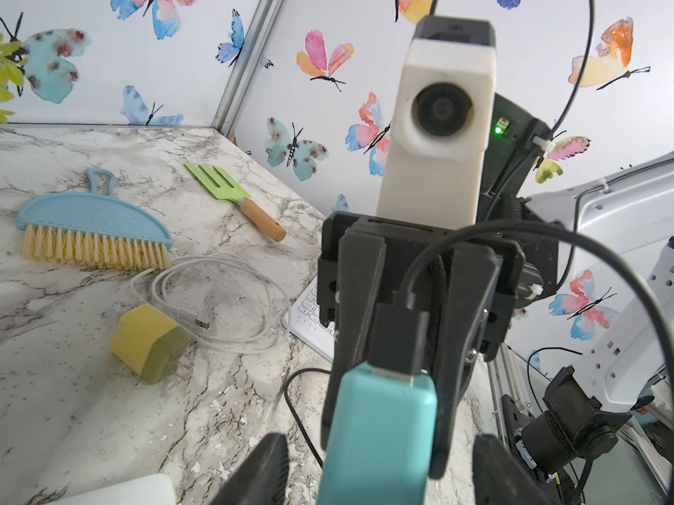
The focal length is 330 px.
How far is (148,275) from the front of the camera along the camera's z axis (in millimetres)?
373

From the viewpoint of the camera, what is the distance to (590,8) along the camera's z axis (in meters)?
0.516

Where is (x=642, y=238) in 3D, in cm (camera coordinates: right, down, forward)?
(26.2, -1.1, 25.8)

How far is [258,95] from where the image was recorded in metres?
0.790

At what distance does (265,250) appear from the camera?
518 millimetres

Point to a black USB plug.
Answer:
(399, 336)

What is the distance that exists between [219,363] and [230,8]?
0.606 meters

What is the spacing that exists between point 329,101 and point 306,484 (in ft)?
2.203

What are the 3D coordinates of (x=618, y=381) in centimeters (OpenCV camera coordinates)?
(32.1, 13.8, 34.5)

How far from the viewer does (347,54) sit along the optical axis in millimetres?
703

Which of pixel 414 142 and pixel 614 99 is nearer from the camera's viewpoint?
pixel 414 142

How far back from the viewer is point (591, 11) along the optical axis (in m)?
0.516

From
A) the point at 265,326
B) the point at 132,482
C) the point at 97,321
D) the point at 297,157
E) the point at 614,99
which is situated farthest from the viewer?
the point at 297,157

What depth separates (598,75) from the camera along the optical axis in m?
0.547

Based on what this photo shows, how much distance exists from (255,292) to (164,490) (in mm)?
240

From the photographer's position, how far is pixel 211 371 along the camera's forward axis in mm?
326

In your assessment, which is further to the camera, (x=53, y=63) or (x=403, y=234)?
(x=53, y=63)

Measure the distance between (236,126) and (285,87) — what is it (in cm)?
15.2
